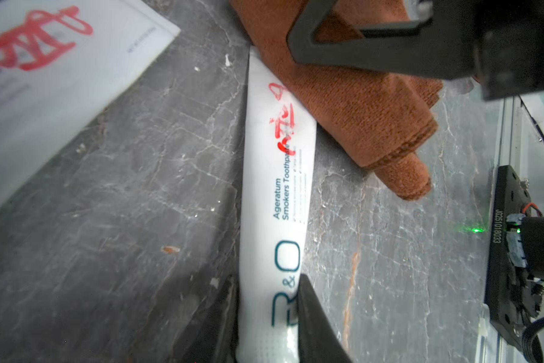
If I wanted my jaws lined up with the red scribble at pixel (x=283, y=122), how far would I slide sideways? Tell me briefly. My estimate is 0.4 inches right.
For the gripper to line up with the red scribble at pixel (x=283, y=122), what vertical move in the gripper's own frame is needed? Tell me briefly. Shift 2.4 inches up to line up.
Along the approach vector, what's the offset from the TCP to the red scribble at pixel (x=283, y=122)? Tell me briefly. 2.1 inches along the approach axis.
